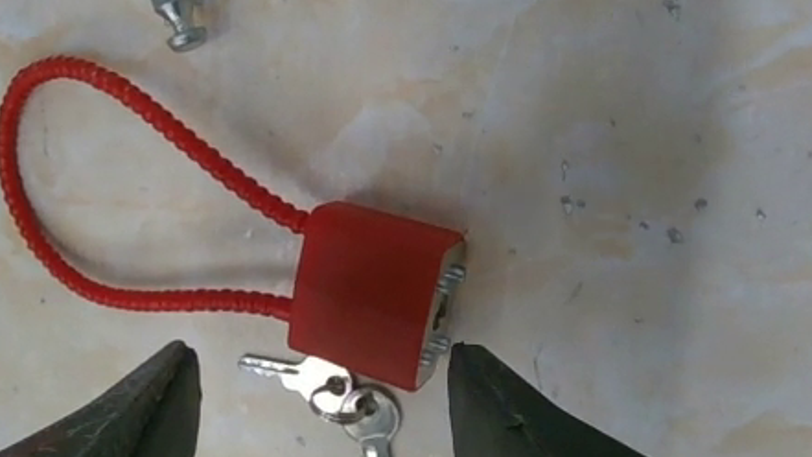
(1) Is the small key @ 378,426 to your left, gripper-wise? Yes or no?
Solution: No.
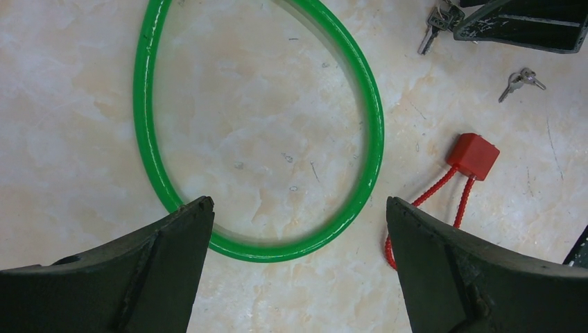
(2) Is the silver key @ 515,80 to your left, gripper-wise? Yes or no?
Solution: No.
